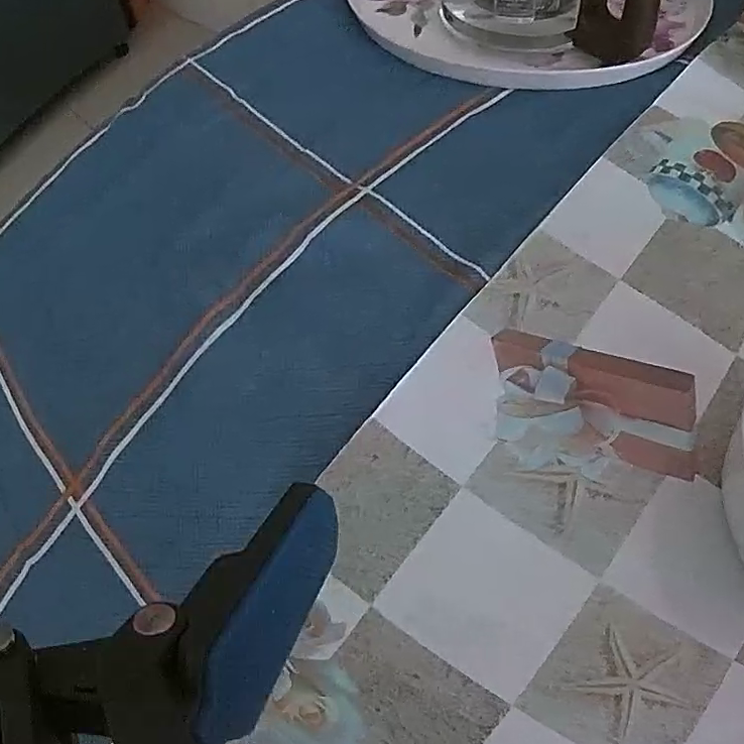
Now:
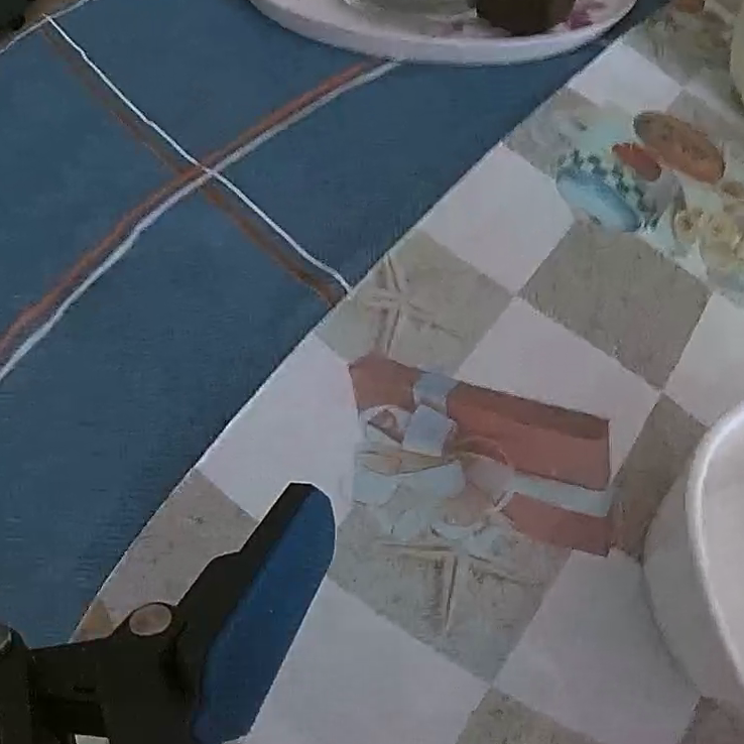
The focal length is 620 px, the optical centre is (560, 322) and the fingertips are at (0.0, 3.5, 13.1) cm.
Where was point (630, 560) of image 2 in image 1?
[711, 485]
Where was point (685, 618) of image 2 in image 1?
out of view
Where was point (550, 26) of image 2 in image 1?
[636, 54]
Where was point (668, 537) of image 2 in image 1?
[736, 470]
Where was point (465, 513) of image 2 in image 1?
[582, 447]
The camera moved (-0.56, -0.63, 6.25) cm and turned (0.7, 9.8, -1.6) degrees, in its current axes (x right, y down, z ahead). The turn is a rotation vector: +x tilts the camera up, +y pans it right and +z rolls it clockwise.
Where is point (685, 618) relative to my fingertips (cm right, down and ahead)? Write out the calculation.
In image 1: out of view, so can't triangulate
Depth ≈ 15.3 cm
Right of the camera ≈ 3.4 cm
Down from the camera ≈ 8.1 cm
Offset = (right, down, depth) − fingertips = (3.4, 8.1, 15.3) − (0.0, 3.5, 13.1) = (3.4, 4.6, 2.2) cm
If I closed now, would that point be between the fingertips? no
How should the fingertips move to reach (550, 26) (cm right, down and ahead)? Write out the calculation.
In image 1: (636, 54)
Lens distortion: significant, but it mostly cancels in the depth
Corrected for the turn = (636, 54) rotated by (-0.7, -9.8, 1.6) degrees = (537, 66)
Disparity in y = 66 − 26 = 40 px
Pixels from centre = 66 − 322 = -256 px
Depth = (focal length × move down − pixels from centre × move ahead) ÷ disparity = (620 × (-0.63) − (-256) × 6.25) ÷ 40 = (-390.6 − (-1600)) ÷ 40 = 1209.4 ÷ 40 = 30.2 cm
Right of the camera ≈ -0.5 cm
Down from the camera ≈ -15.7 cm
Offset = (right, down, depth) − fingertips = (-0.5, -15.7, 30.2) − (0.0, 3.5, 13.1) = (-0.5, -19.2, 17.1) cm
If I closed now, would that point be between the fingertips? no
